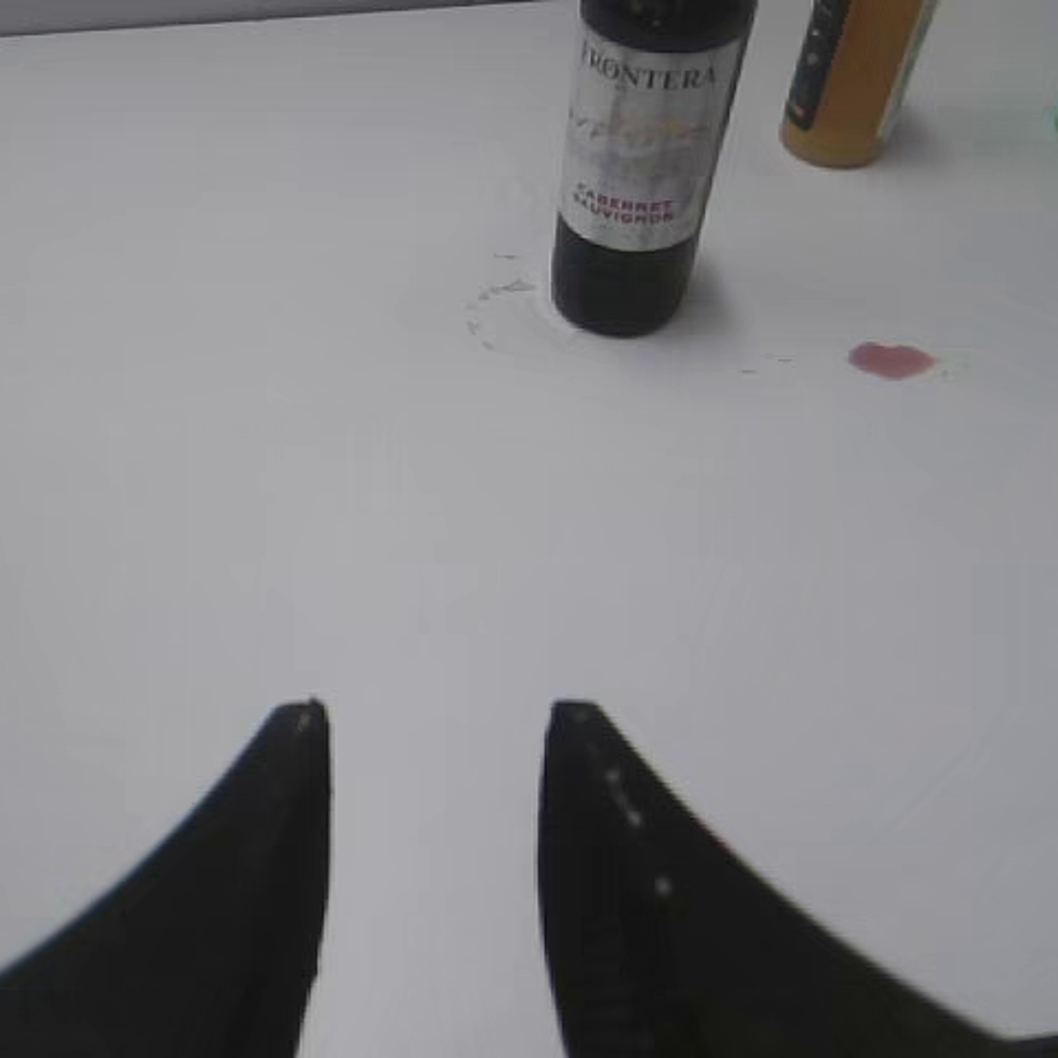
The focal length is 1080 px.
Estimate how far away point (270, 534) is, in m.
0.395
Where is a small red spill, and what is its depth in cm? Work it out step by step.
Location: (893, 360)
Endpoints: (849, 358), (932, 365)
Apparent size = √((932 - 849)² + (365 - 358)²) = 83 px
Actual size ≈ 3.3 cm
Distance = focal length × actual size / apparent size = 1080 × 3.3 / 83 = 42.9 cm
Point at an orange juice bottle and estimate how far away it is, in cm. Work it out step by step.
Location: (854, 84)
Endpoints: (799, 61), (905, 91)
Apparent size = √((905 - 799)² + (91 - 61)²) = 110 px
Actual size ≈ 5.0 cm
Distance = focal length × actual size / apparent size = 1080 × 5.0 / 110 = 49.1 cm
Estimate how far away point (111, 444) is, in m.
0.424
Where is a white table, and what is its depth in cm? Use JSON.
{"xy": [100, 441], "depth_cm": 42.5}
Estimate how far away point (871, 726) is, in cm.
34.4
